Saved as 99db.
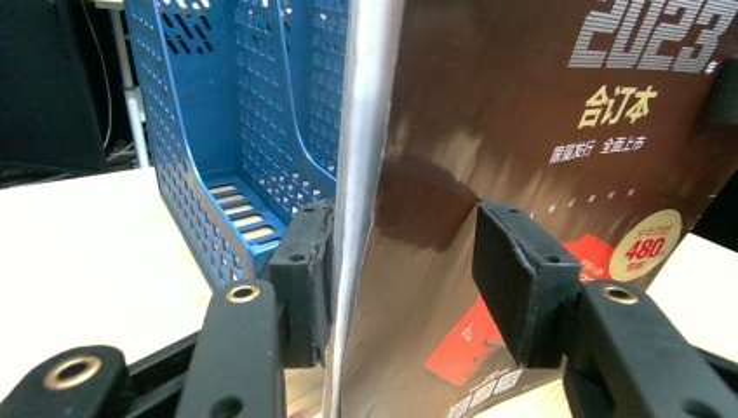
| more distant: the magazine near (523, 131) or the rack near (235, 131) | rack |
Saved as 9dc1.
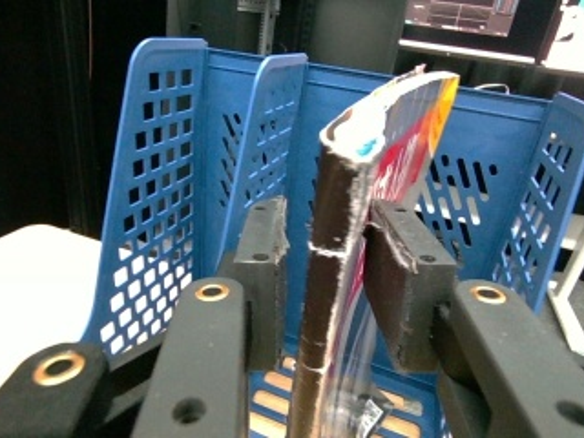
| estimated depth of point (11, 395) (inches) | 2 |
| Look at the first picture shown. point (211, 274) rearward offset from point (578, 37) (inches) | 7 |
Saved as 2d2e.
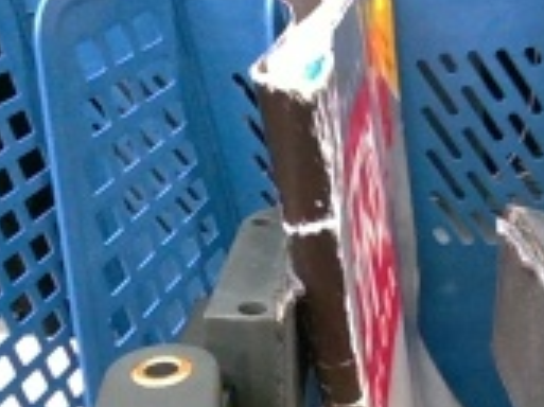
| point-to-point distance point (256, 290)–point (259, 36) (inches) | 9 |
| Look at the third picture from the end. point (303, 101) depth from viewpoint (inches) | 17 |
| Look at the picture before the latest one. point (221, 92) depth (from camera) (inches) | 13 |
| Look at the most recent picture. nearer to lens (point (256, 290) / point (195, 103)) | point (256, 290) |
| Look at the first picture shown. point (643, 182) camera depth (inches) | 6 |
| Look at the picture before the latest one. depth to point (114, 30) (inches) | 48 |
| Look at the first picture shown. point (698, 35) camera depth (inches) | 4 |
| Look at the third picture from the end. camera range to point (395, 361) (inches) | 5 |
